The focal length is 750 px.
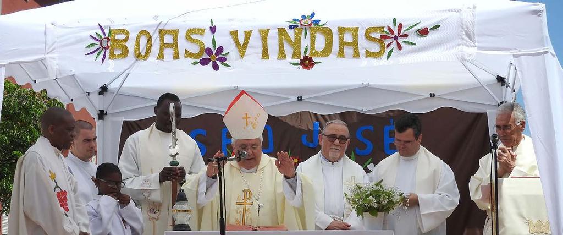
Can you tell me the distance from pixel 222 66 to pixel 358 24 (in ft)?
4.14

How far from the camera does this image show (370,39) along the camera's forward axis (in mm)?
6629

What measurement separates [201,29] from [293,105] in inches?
125

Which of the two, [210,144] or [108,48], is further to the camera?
[210,144]

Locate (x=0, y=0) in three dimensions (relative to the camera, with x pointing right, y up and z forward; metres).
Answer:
(-7.29, 3.04, 19.56)

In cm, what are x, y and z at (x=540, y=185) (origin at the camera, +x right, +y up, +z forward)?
(270, -71, 785)

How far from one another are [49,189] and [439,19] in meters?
3.63

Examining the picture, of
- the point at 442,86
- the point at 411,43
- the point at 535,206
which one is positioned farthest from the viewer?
the point at 442,86

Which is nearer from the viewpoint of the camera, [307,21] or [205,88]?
[307,21]

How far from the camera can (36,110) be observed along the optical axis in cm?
1209

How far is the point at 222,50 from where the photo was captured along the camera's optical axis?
22.1ft

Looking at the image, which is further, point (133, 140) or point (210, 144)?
point (210, 144)

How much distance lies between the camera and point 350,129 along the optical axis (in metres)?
10.1

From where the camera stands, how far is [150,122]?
1013 centimetres

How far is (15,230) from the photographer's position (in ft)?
20.7

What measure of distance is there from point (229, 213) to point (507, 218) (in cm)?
286

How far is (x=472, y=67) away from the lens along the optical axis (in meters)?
9.20

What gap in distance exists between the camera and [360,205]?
277 inches

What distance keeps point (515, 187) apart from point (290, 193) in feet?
7.65

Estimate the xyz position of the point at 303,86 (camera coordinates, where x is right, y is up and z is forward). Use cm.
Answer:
(29, 40, 971)

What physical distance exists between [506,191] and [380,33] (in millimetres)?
2390

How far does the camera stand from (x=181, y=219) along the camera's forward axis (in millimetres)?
6516

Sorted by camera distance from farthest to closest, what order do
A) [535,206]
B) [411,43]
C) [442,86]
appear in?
[442,86] > [535,206] > [411,43]
